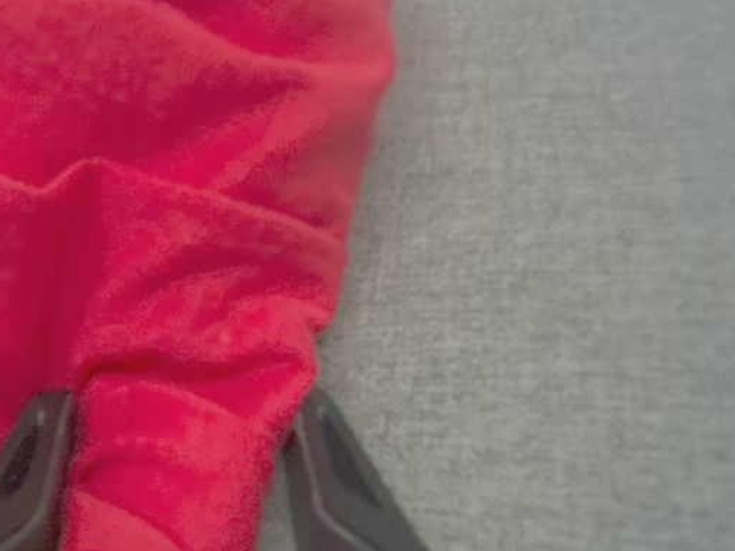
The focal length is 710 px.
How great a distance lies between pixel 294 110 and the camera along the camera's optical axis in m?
0.092

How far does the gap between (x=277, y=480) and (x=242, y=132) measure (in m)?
0.044

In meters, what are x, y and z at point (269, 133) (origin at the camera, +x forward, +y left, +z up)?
(0.091, 0.012, 0.018)

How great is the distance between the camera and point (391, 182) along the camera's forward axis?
0.113m

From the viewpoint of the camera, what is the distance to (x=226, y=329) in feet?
0.296

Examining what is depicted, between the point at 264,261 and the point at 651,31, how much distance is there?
82 mm

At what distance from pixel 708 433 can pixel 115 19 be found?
8.2cm

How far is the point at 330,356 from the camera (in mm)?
96

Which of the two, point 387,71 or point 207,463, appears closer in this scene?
point 207,463

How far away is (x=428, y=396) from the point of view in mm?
92

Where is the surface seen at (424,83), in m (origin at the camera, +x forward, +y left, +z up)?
(0.128, -0.009, 0.032)

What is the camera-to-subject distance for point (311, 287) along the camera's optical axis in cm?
9.6

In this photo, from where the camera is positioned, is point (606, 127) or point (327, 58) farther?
point (606, 127)

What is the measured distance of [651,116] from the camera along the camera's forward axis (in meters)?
0.121

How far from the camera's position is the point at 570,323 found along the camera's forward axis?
9.8 cm

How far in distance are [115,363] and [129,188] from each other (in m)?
0.023

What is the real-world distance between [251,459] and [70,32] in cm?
5.5

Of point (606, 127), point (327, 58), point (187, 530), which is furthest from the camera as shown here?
point (606, 127)

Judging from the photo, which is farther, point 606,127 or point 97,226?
point 606,127

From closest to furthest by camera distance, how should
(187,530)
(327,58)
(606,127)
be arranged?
(187,530) → (327,58) → (606,127)

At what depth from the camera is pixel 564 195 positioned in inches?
4.36

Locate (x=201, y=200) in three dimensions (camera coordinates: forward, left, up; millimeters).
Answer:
(87, 20, 9)
